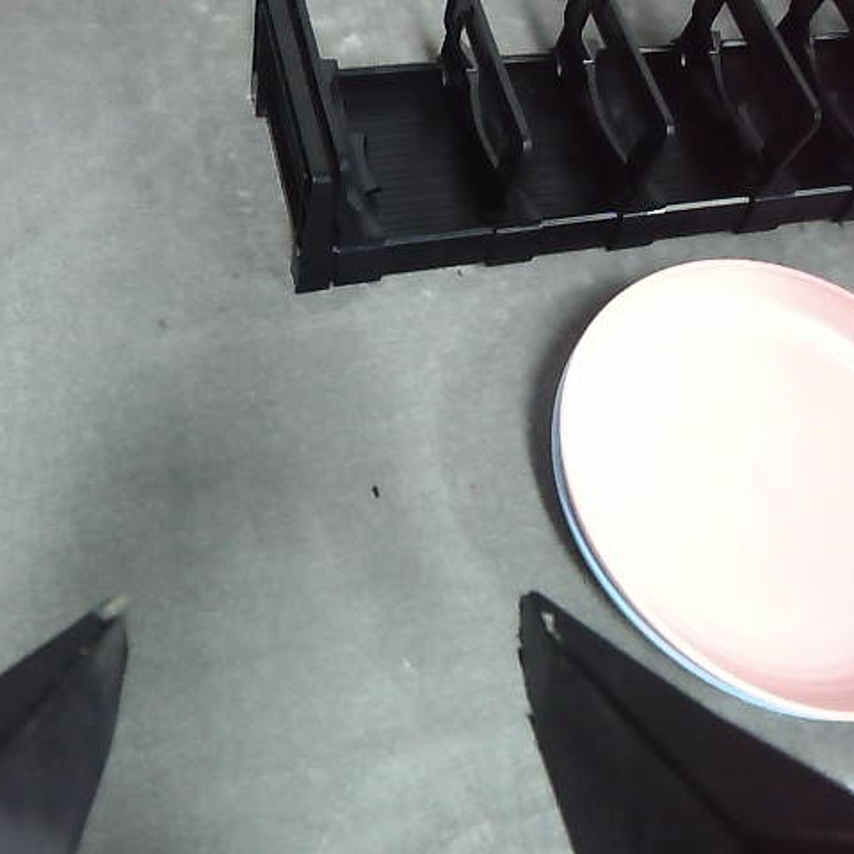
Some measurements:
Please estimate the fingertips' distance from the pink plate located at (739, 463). around 0.302 m
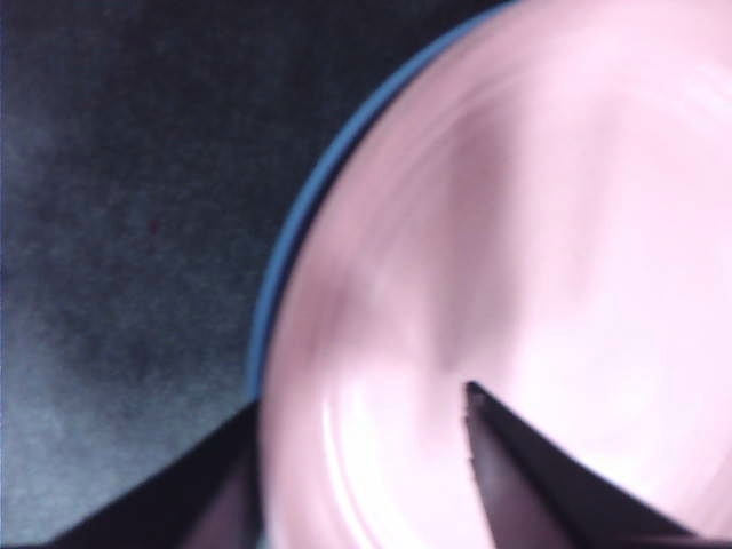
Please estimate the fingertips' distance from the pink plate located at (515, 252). around 0.048 m
